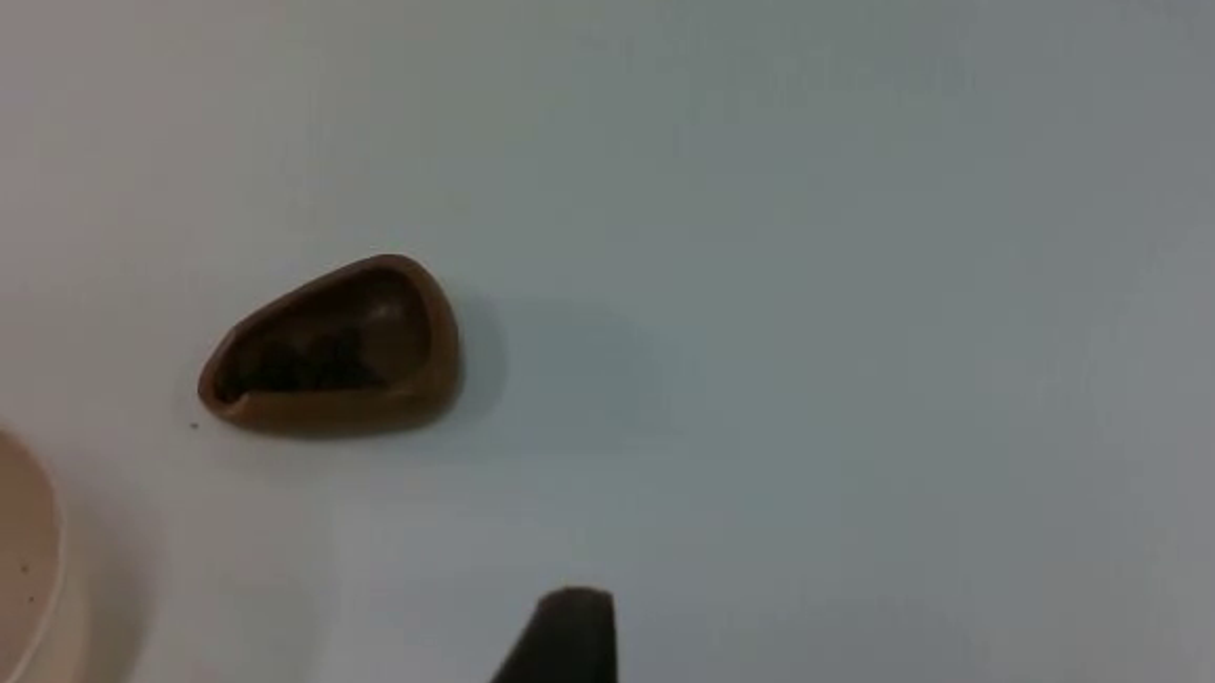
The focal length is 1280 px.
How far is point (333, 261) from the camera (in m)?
0.535
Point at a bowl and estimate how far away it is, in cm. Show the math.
Pixel: (352, 354)
Edges: (203, 370), (456, 331)
Size in the image = sqrt((456 - 203)^2 + (370 - 331)^2) = 256 px
Real size ≈ 9.3 cm
Distance from the camera = focal length * real size / size in the image = 1280 * 9.3 / 256 = 46.5 cm
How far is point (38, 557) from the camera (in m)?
0.431
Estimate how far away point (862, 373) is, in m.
0.486
